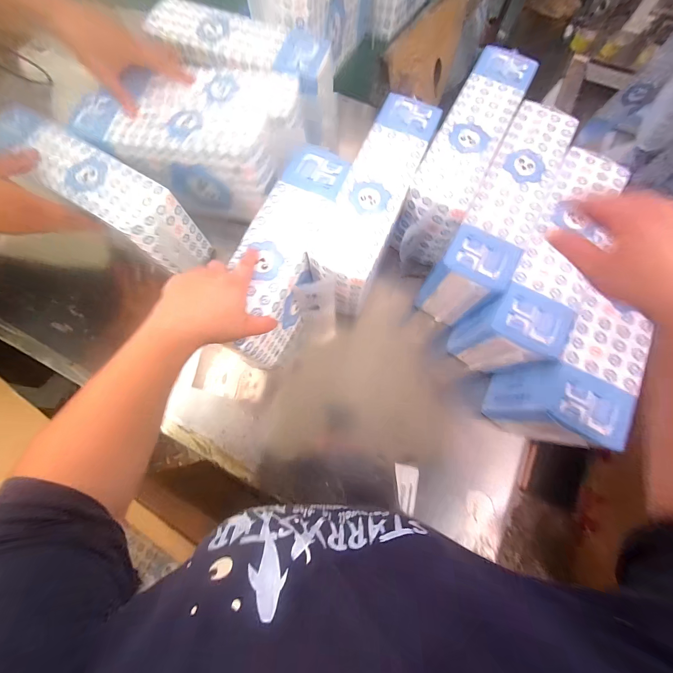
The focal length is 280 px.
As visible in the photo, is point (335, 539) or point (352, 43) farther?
point (352, 43)

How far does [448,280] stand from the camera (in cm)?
39.3

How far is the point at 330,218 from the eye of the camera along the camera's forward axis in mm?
394

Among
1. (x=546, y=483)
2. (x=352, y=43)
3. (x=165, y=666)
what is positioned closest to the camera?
(x=165, y=666)

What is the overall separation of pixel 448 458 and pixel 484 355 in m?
0.308

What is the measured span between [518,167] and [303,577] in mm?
543

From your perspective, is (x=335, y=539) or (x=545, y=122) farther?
(x=545, y=122)

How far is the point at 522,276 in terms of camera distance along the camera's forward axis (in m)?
0.368

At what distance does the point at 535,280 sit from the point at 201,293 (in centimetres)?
40.8

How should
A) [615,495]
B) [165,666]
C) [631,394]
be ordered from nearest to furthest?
1. [165,666]
2. [631,394]
3. [615,495]

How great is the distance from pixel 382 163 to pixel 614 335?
0.377 m

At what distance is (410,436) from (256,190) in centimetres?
62.0

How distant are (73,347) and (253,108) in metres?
0.521

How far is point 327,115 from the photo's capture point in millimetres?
511

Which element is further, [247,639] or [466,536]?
[466,536]

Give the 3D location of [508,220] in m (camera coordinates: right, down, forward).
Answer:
(0.235, -0.158, 0.386)

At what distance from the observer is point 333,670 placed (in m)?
0.150

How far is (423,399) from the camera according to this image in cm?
67.4

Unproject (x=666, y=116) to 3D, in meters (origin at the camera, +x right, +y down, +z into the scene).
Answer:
(1.191, -0.794, 1.020)

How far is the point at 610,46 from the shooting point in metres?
1.554

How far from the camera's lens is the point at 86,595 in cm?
20.1

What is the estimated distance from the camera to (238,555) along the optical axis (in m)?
0.206

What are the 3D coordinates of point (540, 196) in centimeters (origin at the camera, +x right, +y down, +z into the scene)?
(28.3, -19.4, 39.2)
